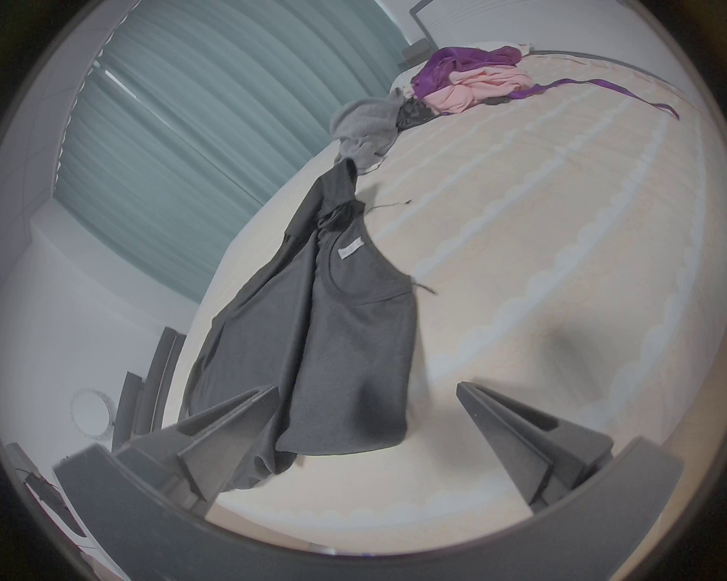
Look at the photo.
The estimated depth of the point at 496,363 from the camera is 3.7 inches.
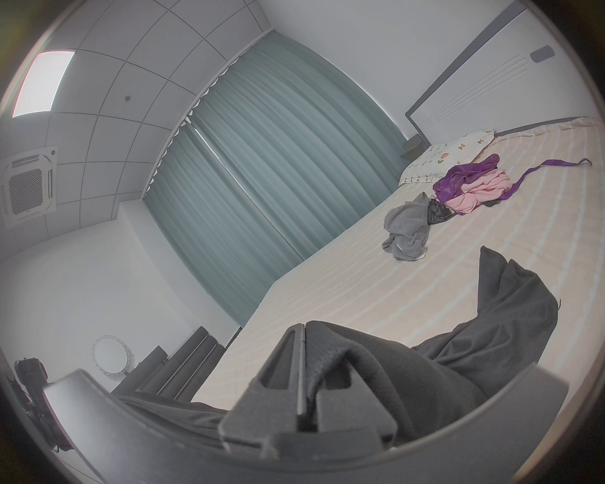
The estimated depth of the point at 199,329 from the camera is 75.4 inches.
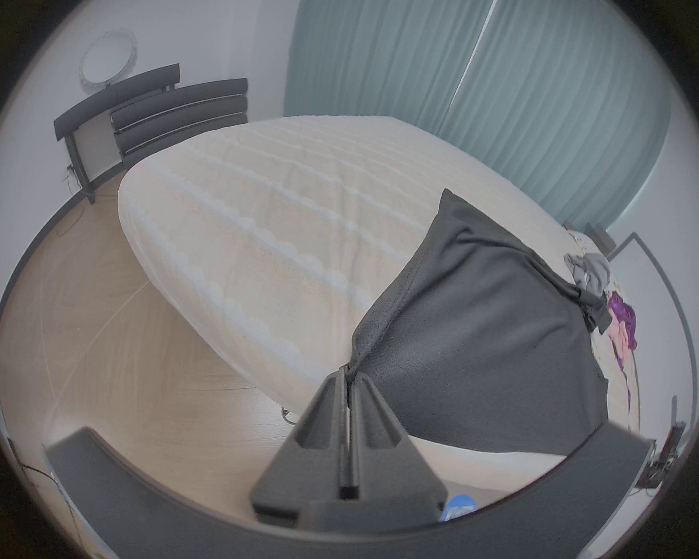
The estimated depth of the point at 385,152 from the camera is 16.4 inches.
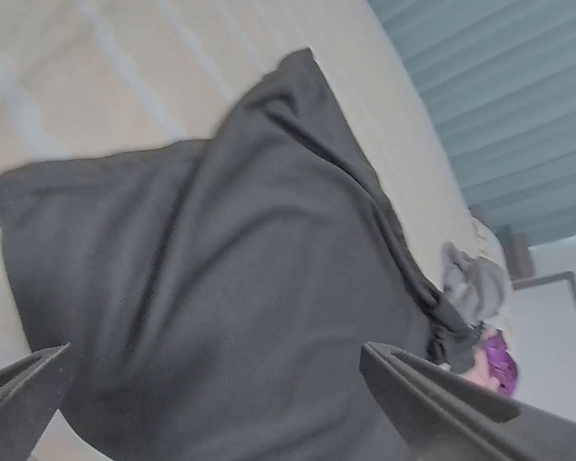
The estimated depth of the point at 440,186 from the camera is 36.2 inches.
